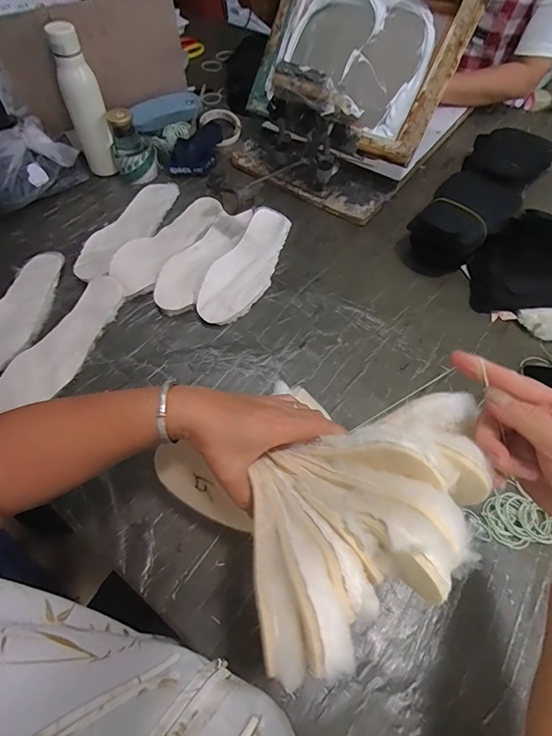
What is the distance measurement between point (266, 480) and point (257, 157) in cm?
73.2

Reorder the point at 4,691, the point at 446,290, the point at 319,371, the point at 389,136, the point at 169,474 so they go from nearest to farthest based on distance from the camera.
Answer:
the point at 4,691
the point at 169,474
the point at 319,371
the point at 446,290
the point at 389,136

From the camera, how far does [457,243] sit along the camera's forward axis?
606 millimetres

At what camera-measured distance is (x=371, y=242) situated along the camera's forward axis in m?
0.704

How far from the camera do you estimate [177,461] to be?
0.401 m

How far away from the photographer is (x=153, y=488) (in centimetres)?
48.4

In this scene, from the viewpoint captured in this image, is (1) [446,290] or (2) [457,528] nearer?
(2) [457,528]

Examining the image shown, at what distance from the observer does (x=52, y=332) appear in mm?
594

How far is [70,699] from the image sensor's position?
23.0 centimetres

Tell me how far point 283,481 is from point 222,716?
16.3 cm

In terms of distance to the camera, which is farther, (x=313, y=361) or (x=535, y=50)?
(x=535, y=50)

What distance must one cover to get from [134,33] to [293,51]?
0.969ft

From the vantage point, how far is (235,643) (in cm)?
39.6

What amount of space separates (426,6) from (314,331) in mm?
577

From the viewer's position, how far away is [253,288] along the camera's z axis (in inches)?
24.95

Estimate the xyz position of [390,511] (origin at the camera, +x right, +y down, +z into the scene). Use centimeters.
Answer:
(7.4, 9.2, 25.0)

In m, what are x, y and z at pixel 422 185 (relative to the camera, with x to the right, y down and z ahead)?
(0.295, -0.366, 0.786)

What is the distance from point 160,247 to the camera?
0.685 metres

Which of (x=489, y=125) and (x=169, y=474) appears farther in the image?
(x=489, y=125)

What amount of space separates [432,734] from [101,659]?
1.022ft

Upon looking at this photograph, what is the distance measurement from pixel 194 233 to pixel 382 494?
598 millimetres

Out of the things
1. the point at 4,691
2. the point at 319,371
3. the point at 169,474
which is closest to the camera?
the point at 4,691

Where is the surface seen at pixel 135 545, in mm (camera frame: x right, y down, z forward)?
(-161, 204, 449)
